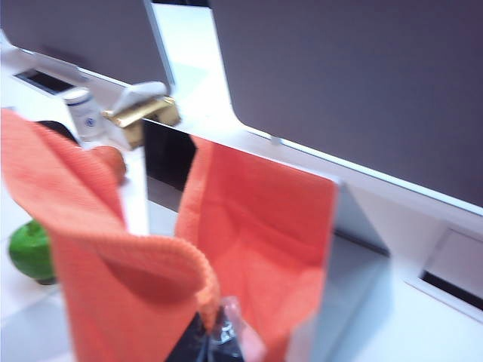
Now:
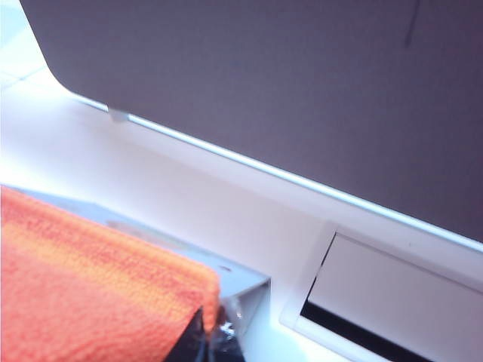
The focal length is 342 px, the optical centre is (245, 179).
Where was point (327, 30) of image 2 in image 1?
[444, 80]
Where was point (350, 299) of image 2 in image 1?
[460, 272]
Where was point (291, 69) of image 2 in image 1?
[416, 105]
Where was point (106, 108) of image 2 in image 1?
[267, 135]
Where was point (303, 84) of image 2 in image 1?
[425, 115]
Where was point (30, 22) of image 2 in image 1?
[226, 78]
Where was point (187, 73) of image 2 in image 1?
[335, 109]
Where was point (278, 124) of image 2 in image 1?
[404, 144]
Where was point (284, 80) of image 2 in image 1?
[410, 112]
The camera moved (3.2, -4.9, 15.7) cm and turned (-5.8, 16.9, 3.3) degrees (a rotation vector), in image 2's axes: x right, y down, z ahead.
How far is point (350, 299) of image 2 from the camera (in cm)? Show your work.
Same point in image 1: (460, 272)
Lens distortion: small
With the camera's turn undone = (460, 272) rotated by (5.8, -16.9, -3.3) degrees = (339, 218)
Parallax in y = 218 - 299 = -81 px
Pixels from centre = 218 - 179 = 39 px
Depth = (focal length * move down - pixels from centre * move ahead) / parallax = (342 * (-4.9) - 39 * 15.7) / (-81) = (-1675.8 - 612.3) / (-81) = -2288.1 / (-81) = 28.2 cm
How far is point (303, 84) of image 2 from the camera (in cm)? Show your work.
Same point in image 1: (425, 115)
Lens distortion: small
With the camera's turn undone = (425, 115) rotated by (5.8, -16.9, -3.3) degrees = (309, 80)
Parallax in x = 309 - 303 = 6 px, too small to triangulate
Estimated depth ~ 28.7 cm
